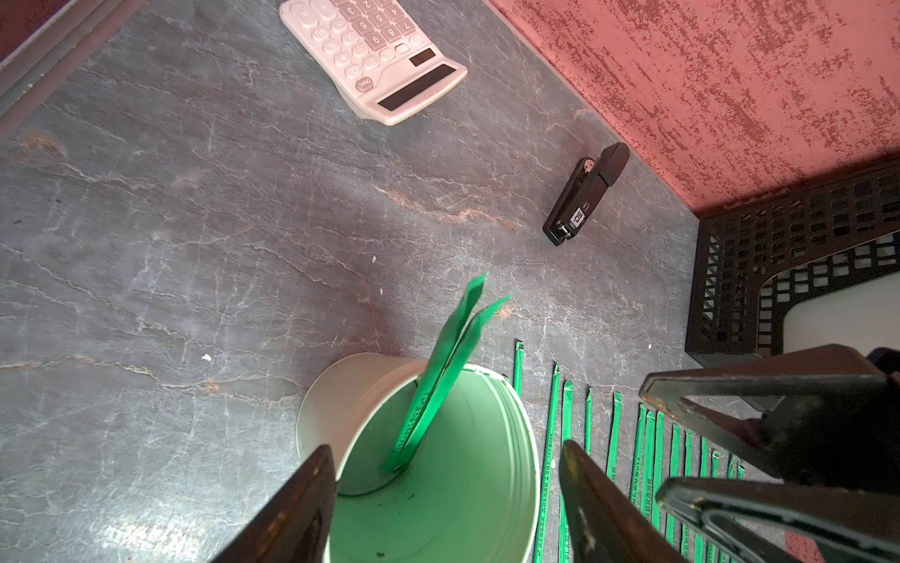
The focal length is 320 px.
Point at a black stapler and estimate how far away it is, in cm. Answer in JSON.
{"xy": [595, 174], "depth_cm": 40.0}
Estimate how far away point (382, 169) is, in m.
0.31
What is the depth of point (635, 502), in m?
0.41
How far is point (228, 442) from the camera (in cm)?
22.6
